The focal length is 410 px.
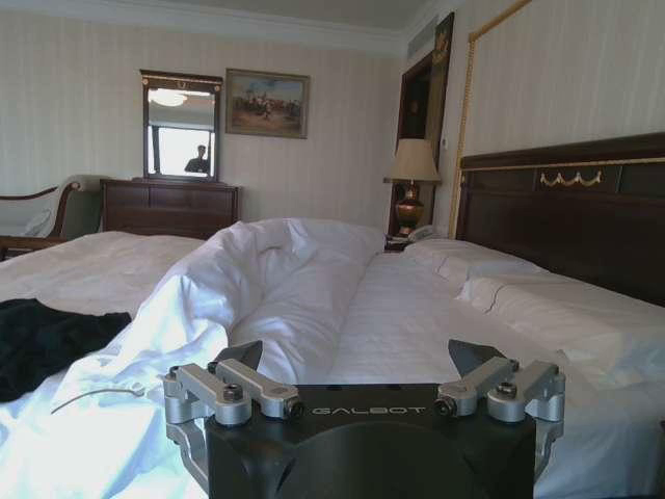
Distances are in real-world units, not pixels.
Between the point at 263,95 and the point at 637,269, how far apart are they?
3524mm

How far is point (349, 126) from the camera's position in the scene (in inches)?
164.29

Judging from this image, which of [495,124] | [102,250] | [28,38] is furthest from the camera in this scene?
[28,38]

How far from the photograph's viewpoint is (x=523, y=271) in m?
1.761

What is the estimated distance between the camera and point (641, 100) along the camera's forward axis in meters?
1.405

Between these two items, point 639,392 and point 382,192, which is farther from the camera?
point 382,192

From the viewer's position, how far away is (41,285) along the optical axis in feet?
3.881

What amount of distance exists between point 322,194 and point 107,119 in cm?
216.1

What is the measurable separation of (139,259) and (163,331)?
1135mm

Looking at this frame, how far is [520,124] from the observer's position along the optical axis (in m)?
2.105

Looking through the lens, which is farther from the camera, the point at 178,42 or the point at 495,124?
the point at 178,42

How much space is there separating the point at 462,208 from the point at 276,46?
258.5 cm

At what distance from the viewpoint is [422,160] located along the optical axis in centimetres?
290.8

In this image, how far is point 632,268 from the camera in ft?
4.520

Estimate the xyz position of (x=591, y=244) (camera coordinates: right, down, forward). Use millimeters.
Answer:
(984, -40, 1553)

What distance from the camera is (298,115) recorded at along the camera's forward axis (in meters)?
4.075

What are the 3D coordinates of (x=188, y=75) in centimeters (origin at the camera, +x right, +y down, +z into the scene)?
(-135.3, -167.6, 380.0)

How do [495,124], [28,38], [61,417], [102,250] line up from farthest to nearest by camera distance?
1. [28,38]
2. [495,124]
3. [102,250]
4. [61,417]

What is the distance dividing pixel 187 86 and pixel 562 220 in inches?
136.73

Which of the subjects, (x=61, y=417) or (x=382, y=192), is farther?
(x=382, y=192)

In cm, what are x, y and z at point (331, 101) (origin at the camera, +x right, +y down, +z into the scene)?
(-1.9, -154.3, 410.5)

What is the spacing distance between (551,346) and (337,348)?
567mm

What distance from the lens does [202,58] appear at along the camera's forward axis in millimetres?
3860
